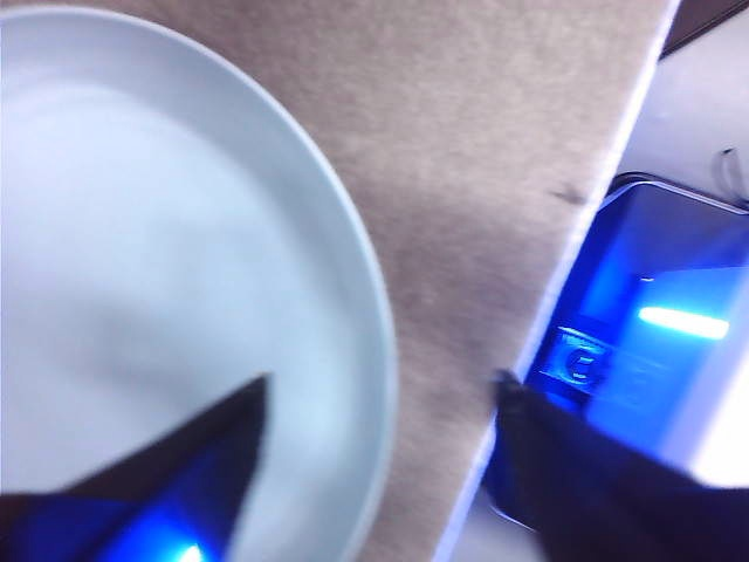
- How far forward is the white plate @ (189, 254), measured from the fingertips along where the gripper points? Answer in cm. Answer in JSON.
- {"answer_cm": 4.6}
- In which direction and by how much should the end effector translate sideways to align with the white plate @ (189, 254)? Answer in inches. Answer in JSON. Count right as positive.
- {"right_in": -2.4}
